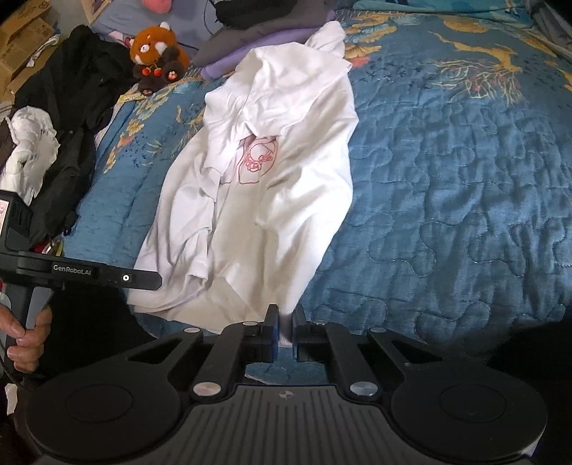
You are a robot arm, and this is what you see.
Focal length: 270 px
Ranking the red-panda plush toy located at x=157, y=53 and point x=462, y=252 by distance from the camera, which comes out farther?
Answer: the red-panda plush toy located at x=157, y=53
What's the distance between point x=188, y=31 and the red-panda plush toy located at x=157, y=53?
Answer: 149 millimeters
distance from camera to point x=188, y=31?
Answer: 585 millimeters
Please tell me the depth of point x=256, y=287 as seen from the camera.
Answer: 164 millimeters
Is point x=508, y=336 out past 250 millimeters from the camera?
Answer: no
